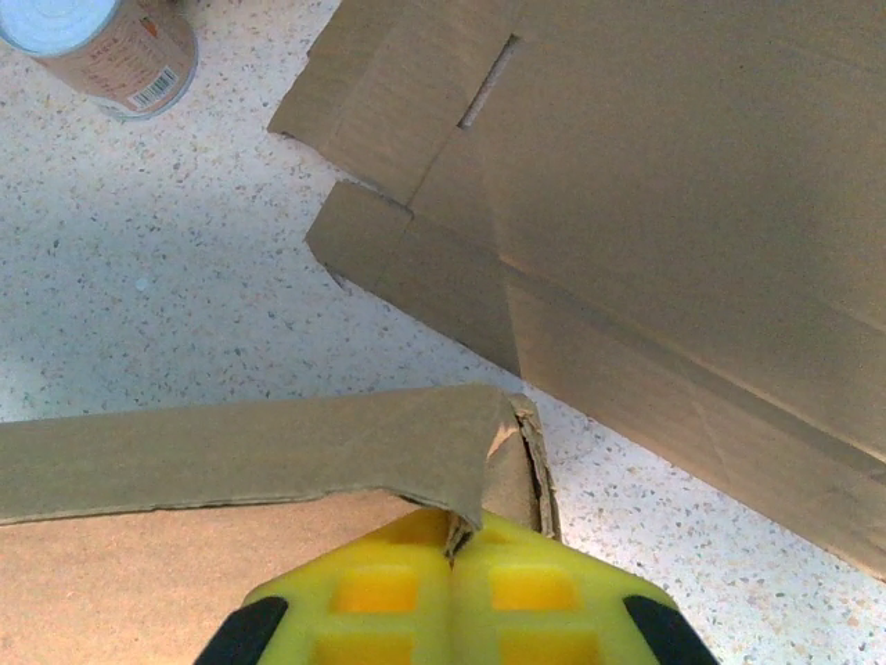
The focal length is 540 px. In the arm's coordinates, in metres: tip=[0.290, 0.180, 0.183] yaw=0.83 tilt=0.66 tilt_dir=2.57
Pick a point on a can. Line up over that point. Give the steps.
Can: pixel (125, 51)
Going straight down, the gripper lands at: (499, 476)
Gap right in the picture ≈ -0.183 m
Gap up in the picture ≈ 0.215 m
Picture right, in the arm's axes = (cos(yaw), sin(yaw)) = (cos(0.83), sin(0.83)) = (0.675, 0.738)
Picture up, in the arm's axes = (-sin(yaw), cos(yaw)) = (-0.738, 0.675)
Move = gap right × picture right + gap up × picture up = -0.183 × (0.675, 0.738) + 0.215 × (-0.738, 0.675) = (-0.282, 0.010) m
Target = tip + move = (0.290, 0.180) + (-0.282, 0.010) = (0.008, 0.190) m
Distance to move = √((-0.282)² + 0.010²) = 0.282 m
Already lined up (within 0.02 m)? 0.282 ≥ 0.02, so no
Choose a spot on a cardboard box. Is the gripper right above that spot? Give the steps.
Cardboard box: pixel (626, 200)
Going straight down, the gripper lands at: (499, 476)
Gap right in the picture ≈ 0.068 m
Gap up in the picture ≈ 0.134 m
Picture right, in the arm's axes = (cos(yaw), sin(yaw)) = (cos(0.83), sin(0.83)) = (0.675, 0.738)
Picture up, in the arm's axes = (-sin(yaw), cos(yaw)) = (-0.738, 0.675)
Move = gap right × picture right + gap up × picture up = 0.068 × (0.675, 0.738) + 0.134 × (-0.738, 0.675) = (-0.053, 0.141) m
Target = tip + move = (0.290, 0.180) + (-0.053, 0.141) = (0.237, 0.321) m
Distance to move = √((-0.053)² + 0.141²) = 0.151 m
Lined up (within 0.02 m)? 0.151 ≥ 0.02, so no
